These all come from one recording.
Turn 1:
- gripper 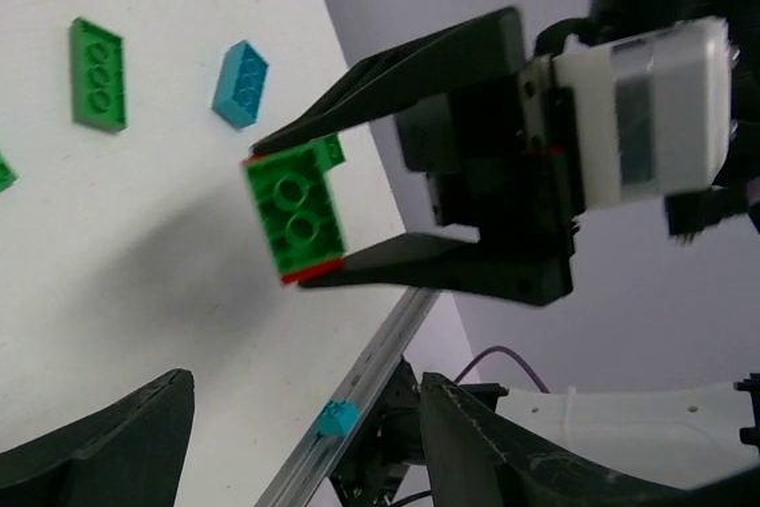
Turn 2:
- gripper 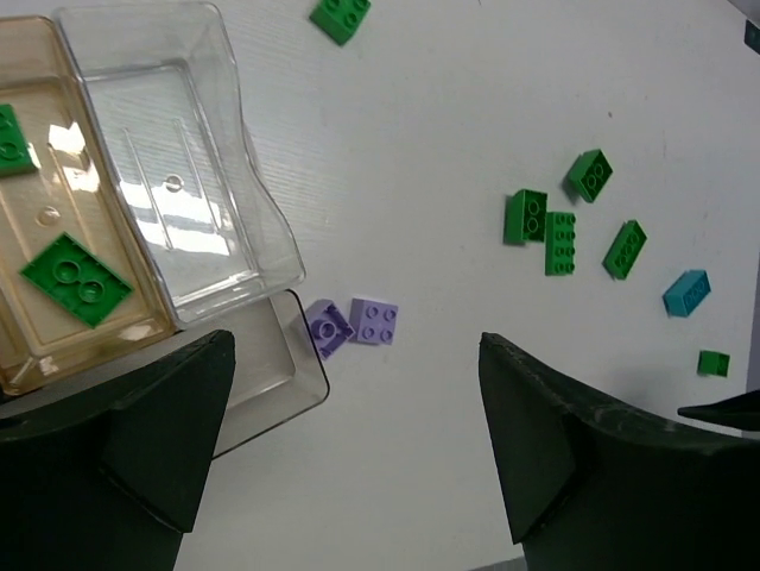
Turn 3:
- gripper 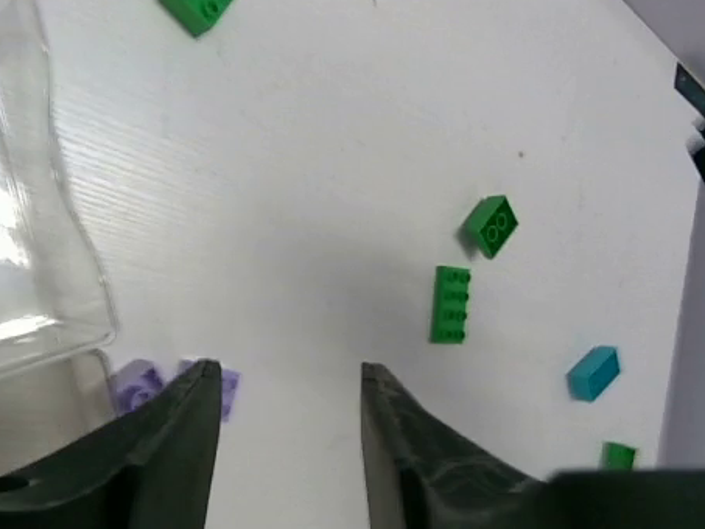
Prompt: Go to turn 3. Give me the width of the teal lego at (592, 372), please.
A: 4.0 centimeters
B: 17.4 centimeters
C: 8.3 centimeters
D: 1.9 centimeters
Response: A

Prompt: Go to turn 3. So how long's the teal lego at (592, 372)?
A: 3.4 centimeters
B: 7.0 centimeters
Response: B

